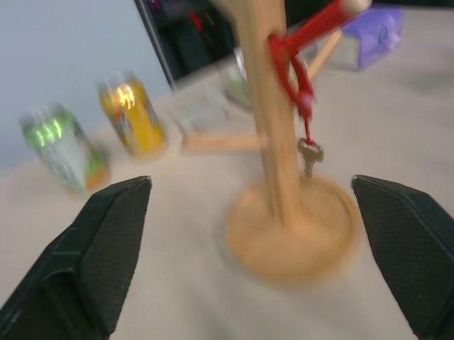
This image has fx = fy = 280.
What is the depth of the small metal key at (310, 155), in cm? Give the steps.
Actual size ≈ 1.7 cm
Edges: (302, 158), (323, 152)
Apparent size = √((323 - 302)² + (158 - 152)²) = 22 px
Distance from the camera = focal length · actual size / apparent size = 280 · 1.7 / 22 = 21.6 cm
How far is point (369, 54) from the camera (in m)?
0.484
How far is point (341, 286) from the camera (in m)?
0.226
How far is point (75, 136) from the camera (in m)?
0.356
